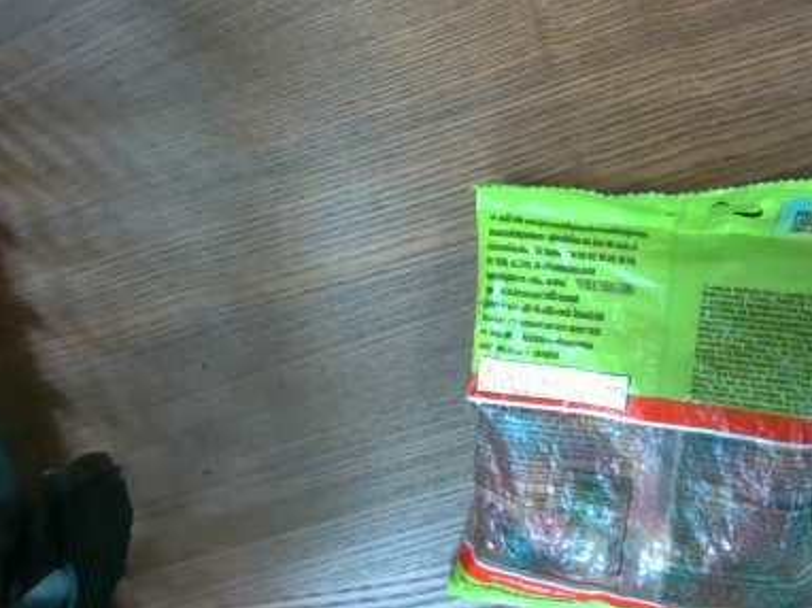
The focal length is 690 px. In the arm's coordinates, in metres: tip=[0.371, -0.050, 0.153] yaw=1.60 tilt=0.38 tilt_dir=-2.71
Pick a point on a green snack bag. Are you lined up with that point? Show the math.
Green snack bag: pixel (683, 319)
Spot straight below the gripper: (537, 307)
Error right in the picture ≈ 0.047 m
Error up in the picture ≈ -0.002 m
Picture right, in the arm's axes = (cos(yaw), sin(yaw)) = (cos(1.60), sin(1.60)) = (-0.029, 1.000)
Picture up, in the arm's axes = (-sin(yaw), cos(yaw)) = (-1.000, -0.029)
Move = error right × picture right + error up × picture up = 0.047 × (-0.029, 1.000) + (-0.002) × (-1.000, -0.029) = (0.001, 0.047) m
Goal = tip + move = (0.371, -0.050) + (0.001, 0.047) = (0.372, -0.003) m
Length of the move = √(0.001² + 0.047²) = 0.047 m
Lined up (within 0.02 m)? 0.047 ≥ 0.02, so no
